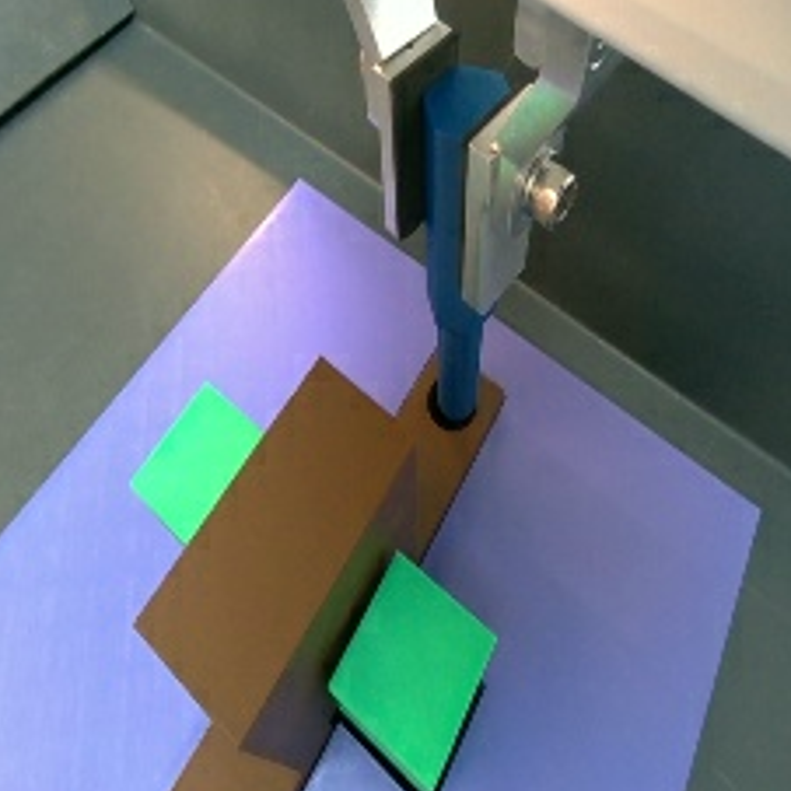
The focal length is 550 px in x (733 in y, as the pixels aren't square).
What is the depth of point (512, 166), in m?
0.110
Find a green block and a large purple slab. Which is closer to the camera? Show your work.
Green block: at (411, 677), depth ≈ 13.0 cm
Large purple slab: at (607, 565), depth ≈ 19.6 cm
Depths: 13.0 < 19.6
Closer: green block
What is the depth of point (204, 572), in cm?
11.5
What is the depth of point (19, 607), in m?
0.187
